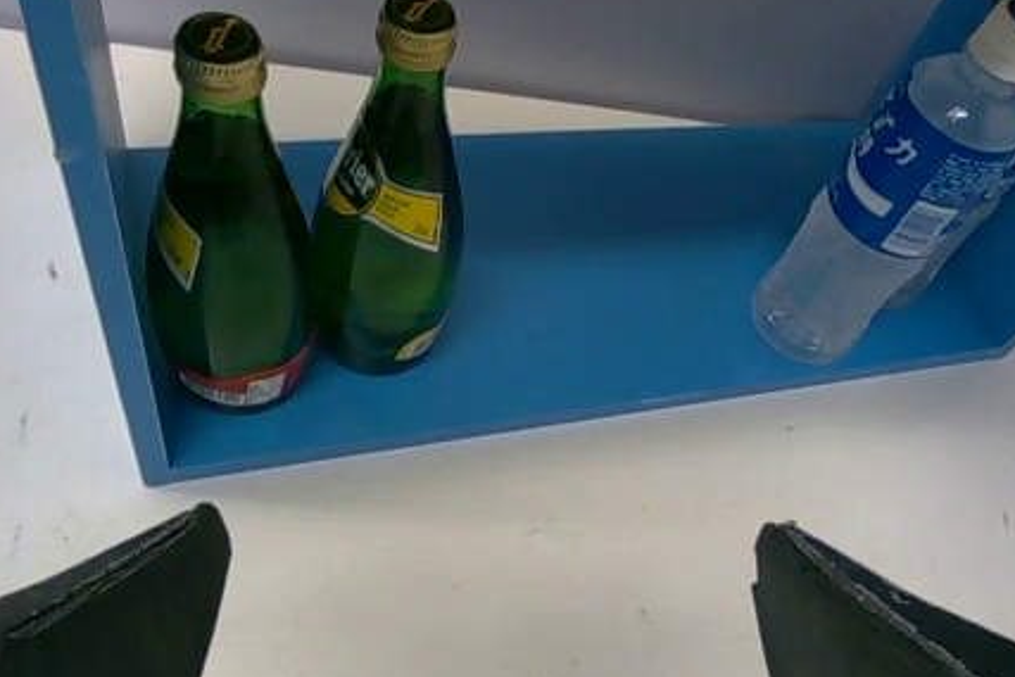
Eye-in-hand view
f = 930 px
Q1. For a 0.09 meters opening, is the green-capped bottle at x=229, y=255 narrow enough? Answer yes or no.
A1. yes

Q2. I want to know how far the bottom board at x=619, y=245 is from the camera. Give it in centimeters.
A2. roughly 55.1 centimeters

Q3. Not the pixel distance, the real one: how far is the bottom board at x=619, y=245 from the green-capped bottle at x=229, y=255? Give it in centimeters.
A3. roughly 26.6 centimeters

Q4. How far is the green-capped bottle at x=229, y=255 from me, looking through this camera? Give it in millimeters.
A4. roughly 349 millimeters

